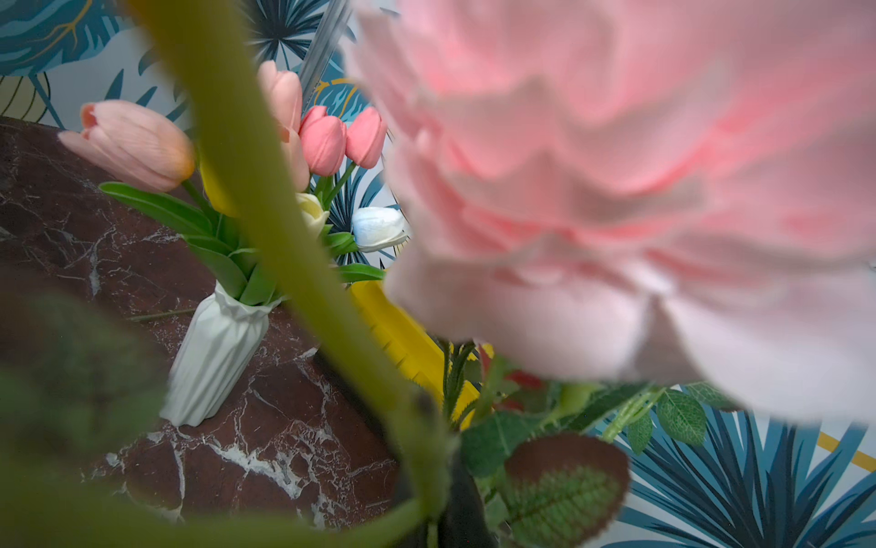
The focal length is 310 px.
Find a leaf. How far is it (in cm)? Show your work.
Pixel: (680, 409)
Edges: (673, 438), (692, 396)
Apparent size = √((692 − 673)² + (438 − 396)²) = 46 px
Real size ≈ 3.2 cm
Distance = focal length × real size ÷ apparent size = 310 × 3.2 ÷ 46 = 21.6 cm
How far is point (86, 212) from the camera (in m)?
0.415
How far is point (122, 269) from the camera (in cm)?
39.7
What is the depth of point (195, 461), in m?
0.317
